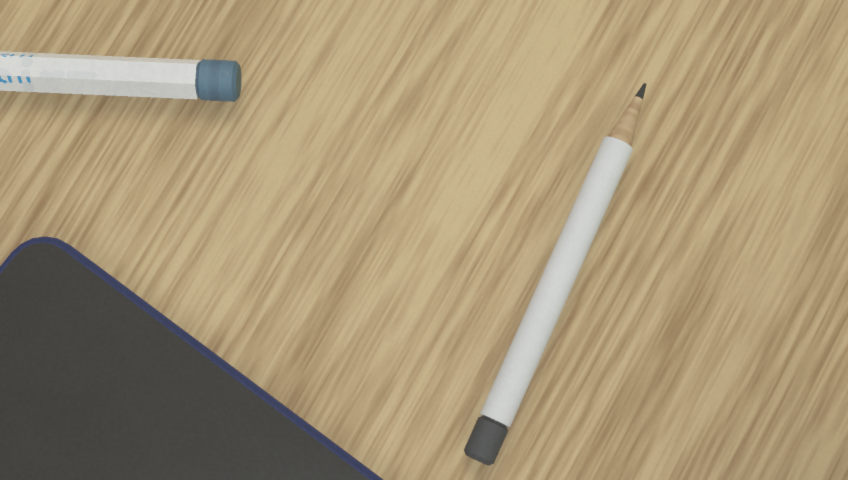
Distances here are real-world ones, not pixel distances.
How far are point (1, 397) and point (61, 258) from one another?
3.8 cm

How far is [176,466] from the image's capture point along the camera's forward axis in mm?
319

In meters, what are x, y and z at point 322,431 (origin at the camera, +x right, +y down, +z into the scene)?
(-0.026, 0.049, 0.329)

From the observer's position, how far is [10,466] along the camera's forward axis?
0.320m

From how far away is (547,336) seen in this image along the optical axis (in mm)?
327

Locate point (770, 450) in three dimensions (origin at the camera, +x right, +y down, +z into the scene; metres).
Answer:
(0.089, 0.054, 0.327)

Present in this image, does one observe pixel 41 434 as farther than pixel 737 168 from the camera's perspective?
No

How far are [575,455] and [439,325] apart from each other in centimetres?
4.8

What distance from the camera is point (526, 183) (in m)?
0.341

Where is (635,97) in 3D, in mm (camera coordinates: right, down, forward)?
(56, -38, 340)

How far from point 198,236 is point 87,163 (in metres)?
0.036

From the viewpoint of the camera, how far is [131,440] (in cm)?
32.1

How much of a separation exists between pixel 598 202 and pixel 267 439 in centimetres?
10.4

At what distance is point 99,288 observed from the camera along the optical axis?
328mm

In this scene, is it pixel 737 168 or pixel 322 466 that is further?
pixel 737 168

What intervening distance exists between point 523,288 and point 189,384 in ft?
0.293

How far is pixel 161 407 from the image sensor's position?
1.057ft

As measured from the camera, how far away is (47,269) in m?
0.329

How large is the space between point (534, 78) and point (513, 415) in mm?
91

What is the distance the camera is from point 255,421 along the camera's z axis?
12.65 inches
